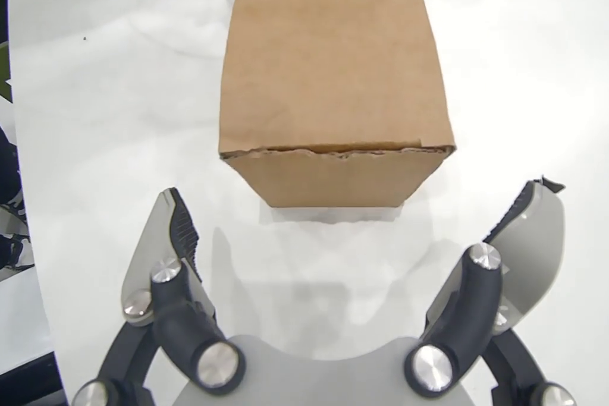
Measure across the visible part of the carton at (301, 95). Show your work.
Actual size ≈ 8.0 cm
Edge pixels: (220, 96), (445, 95)
Size in the image = √((445 − 220)² + (96 − 95)²) = 225 px
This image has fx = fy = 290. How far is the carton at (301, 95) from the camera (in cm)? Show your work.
Depth = focal length × actual size ÷ size in the image = 290 × 8.0 ÷ 225 = 10.3 cm
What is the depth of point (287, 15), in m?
0.118
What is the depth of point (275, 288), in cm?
16.1
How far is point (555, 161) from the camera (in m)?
0.180
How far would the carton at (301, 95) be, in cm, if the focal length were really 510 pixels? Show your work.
Depth = focal length × actual size ÷ size in the image = 510 × 8.0 ÷ 225 = 18.1 cm
